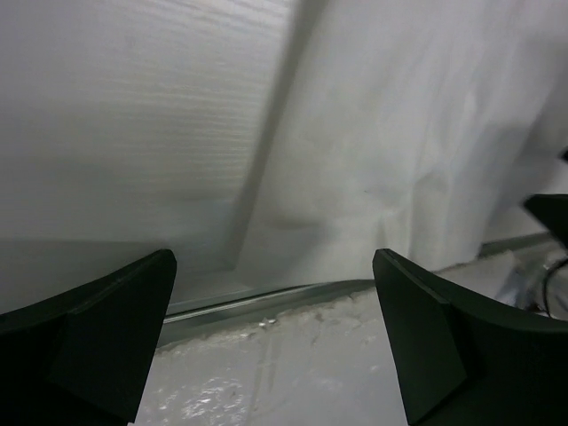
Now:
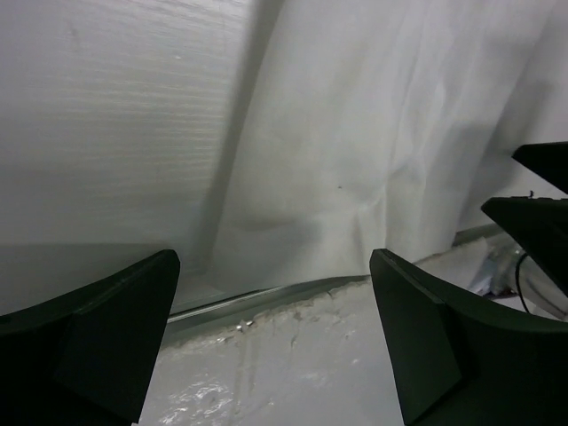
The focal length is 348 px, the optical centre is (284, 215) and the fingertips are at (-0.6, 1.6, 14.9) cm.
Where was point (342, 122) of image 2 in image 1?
[371, 128]
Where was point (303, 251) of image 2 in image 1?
[327, 253]
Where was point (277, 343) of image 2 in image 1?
[298, 342]
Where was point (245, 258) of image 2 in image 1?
[271, 256]
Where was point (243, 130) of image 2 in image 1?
[277, 134]
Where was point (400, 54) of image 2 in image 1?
[432, 62]
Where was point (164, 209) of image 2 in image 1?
[198, 206]
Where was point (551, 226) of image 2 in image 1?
out of view
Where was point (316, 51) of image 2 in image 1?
[350, 60]
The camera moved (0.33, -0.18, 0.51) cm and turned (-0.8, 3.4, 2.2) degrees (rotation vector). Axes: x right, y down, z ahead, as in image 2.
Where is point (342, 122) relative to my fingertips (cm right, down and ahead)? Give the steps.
Match in image 1: (371, 128)
Lens distortion: small
Corrected for the turn = (371, 128) rotated by (0.8, -3.4, -2.2) degrees = (346, 121)
Shift in x = 346 − 342 = 4 px, too small to triangulate
Estimated depth ≈ 16.1 cm
Right of the camera = (x − centre x) × depth ÷ focal length = (342 − 284) × 16.1 ÷ 348 = 2.7 cm
Down from the camera = (y − centre y) × depth ÷ focal length = (122 − 215) × 16.1 ÷ 348 = -4.3 cm
From the fingertips = (right, down, depth) − fingertips = (2.7, -4.3, 16.1) − (-0.6, 1.6, 14.9) = (3.3, -5.9, 1.2) cm
Is that point where the fingertips would close? no
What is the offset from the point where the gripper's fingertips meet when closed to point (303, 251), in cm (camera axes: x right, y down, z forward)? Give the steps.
Match in image 1: (327, 253)
Lens distortion: small
Corrected for the turn = (327, 253) rotated by (0.8, -3.4, -2.2) degrees = (307, 247)
Shift in x = 307 − 303 = 4 px, too small to triangulate
Estimated depth ≈ 19.0 cm
Right of the camera = (x − centre x) × depth ÷ focal length = (303 − 284) × 19.0 ÷ 348 = 1.0 cm
Down from the camera = (y − centre y) × depth ÷ focal length = (251 − 215) × 19.0 ÷ 348 = 2.0 cm
From the fingertips = (right, down, depth) − fingertips = (1.0, 2.0, 19.0) − (-0.6, 1.6, 14.9) = (1.6, 0.4, 4.1) cm
Is that point where the fingertips would close? no
